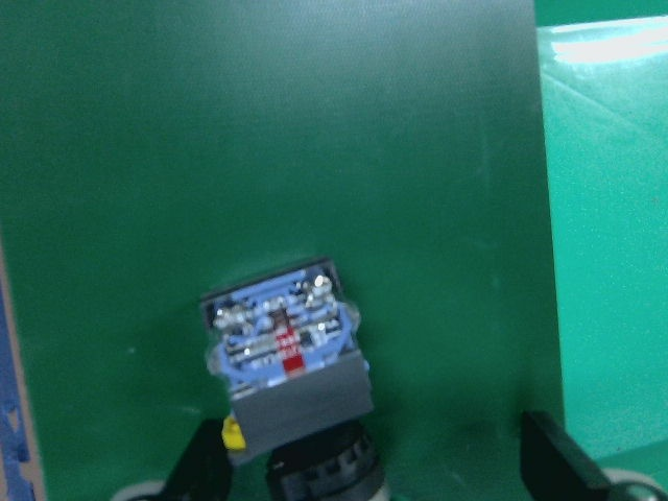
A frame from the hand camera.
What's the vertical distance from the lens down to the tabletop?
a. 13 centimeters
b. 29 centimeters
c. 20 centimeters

a.

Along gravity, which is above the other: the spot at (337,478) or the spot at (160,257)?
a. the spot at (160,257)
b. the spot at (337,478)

b.

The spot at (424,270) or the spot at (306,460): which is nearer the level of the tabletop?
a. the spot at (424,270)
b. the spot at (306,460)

a.

